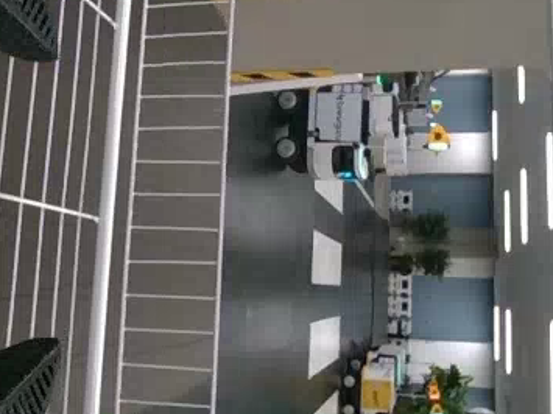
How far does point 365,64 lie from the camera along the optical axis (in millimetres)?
2235

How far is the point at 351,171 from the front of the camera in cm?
451.6

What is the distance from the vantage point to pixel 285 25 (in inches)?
76.46

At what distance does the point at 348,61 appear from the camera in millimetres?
2210

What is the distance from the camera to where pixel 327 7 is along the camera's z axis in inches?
70.81

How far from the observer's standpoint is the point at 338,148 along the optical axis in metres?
4.529

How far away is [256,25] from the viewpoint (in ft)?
6.421
